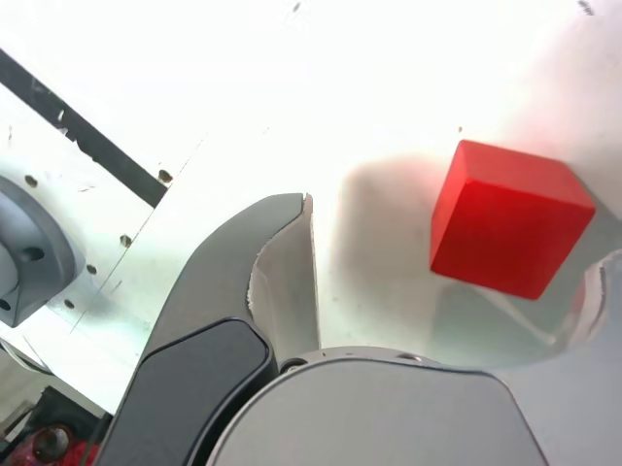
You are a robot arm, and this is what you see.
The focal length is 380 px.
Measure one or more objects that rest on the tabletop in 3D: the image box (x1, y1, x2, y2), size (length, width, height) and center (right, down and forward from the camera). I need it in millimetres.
1. red cube: [430, 141, 596, 299], [41, 40, 41], [70, -9, 144] mm

